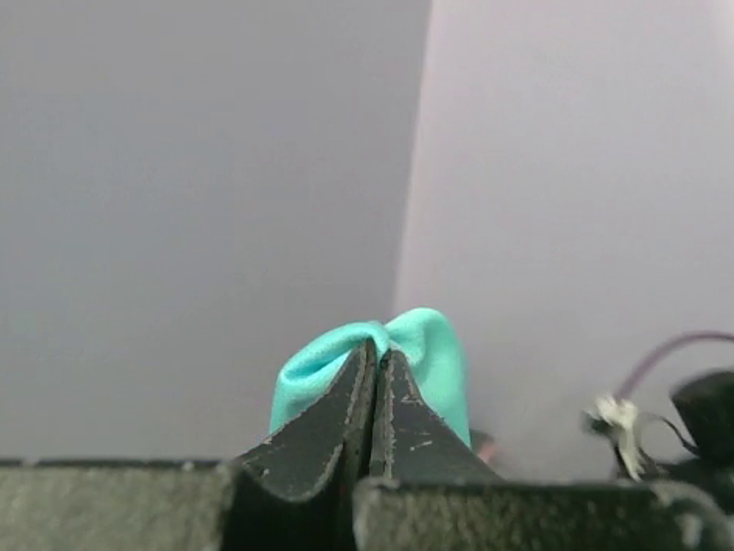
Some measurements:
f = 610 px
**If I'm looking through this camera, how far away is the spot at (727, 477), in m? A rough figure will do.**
About 0.49 metres.

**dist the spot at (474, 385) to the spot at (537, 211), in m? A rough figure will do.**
About 0.32 metres.

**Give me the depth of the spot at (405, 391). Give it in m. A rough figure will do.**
About 0.11 metres.

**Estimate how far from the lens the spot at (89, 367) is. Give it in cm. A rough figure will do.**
About 57 centimetres.

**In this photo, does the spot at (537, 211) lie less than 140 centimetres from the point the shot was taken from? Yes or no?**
Yes.

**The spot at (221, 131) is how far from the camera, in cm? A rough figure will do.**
About 62 centimetres.

